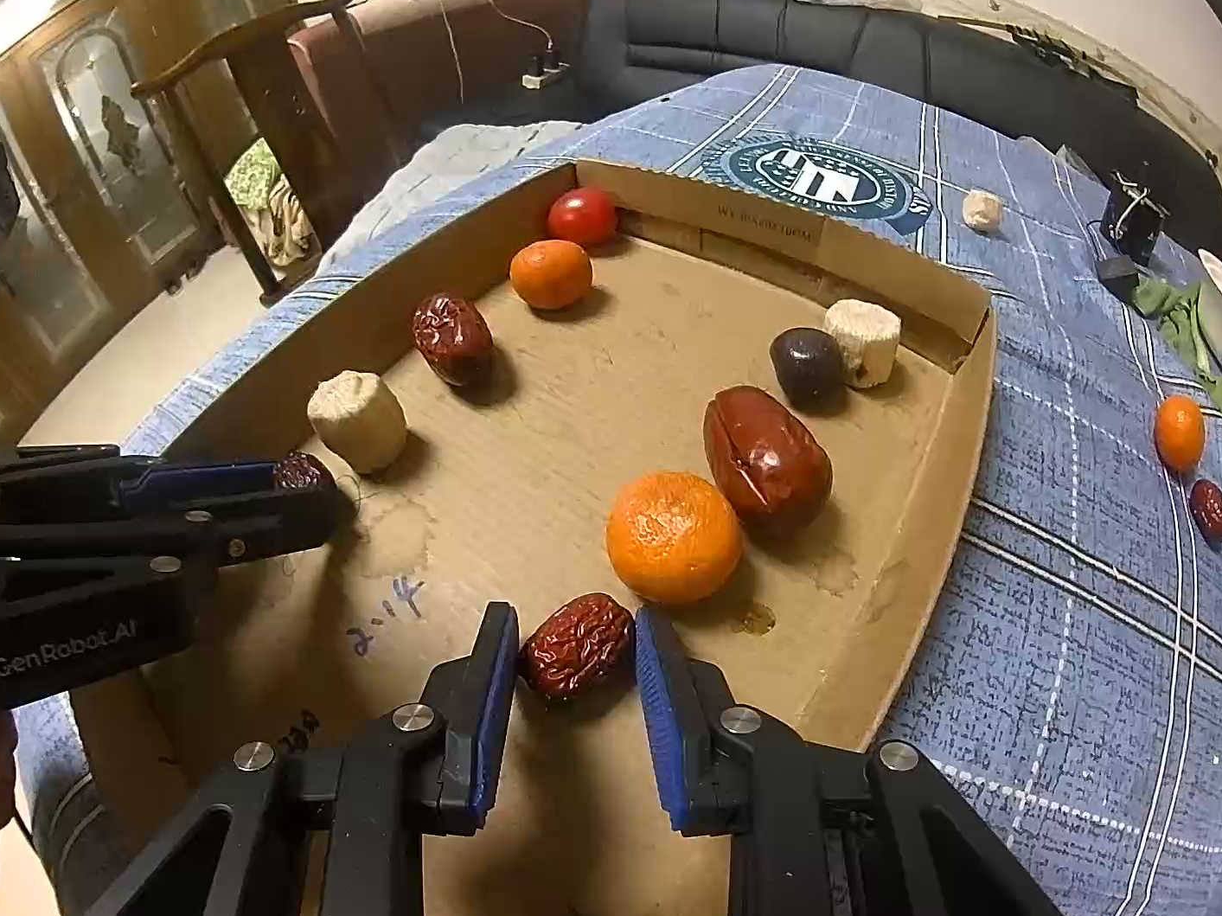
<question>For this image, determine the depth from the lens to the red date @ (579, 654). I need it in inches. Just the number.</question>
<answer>4.4</answer>
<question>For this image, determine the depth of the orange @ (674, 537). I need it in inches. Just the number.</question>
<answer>4.5</answer>
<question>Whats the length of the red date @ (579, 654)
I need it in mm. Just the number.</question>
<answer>27</answer>
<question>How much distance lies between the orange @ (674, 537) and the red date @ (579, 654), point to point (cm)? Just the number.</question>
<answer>3.3</answer>
